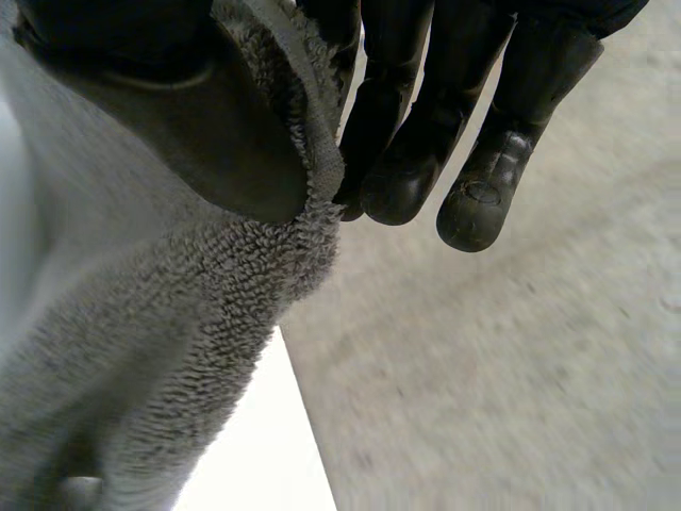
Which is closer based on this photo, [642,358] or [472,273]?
[642,358]

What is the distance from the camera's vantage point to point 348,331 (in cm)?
74.5

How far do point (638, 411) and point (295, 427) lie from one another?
0.488 meters

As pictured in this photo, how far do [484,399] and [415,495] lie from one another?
0.178 metres

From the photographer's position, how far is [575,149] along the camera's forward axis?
0.688m

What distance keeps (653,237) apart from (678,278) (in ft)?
0.213

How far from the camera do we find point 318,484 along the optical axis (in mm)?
650

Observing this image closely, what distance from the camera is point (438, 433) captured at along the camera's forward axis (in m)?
0.638

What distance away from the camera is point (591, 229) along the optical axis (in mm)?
642

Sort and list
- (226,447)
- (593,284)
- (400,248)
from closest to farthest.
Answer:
(226,447) < (593,284) < (400,248)

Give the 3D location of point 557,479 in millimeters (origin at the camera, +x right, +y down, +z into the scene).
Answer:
(299, 309, 564)

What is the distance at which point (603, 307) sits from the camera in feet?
1.981

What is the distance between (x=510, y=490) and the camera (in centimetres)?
58.1

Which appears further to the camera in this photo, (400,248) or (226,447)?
(400,248)

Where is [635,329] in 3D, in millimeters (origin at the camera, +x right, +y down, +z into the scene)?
(418, 108, 581)

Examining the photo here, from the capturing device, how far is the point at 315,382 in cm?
74.2

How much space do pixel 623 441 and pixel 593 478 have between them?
0.207 feet

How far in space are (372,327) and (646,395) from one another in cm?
39.7

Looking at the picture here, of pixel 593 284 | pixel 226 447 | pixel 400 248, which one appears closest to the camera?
pixel 226 447

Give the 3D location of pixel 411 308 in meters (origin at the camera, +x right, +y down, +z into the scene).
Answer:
(0.126, 0.095, 0.713)

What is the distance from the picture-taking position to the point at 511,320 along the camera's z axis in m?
0.646

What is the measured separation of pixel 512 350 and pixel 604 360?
121 mm

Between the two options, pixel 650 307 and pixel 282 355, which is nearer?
pixel 650 307
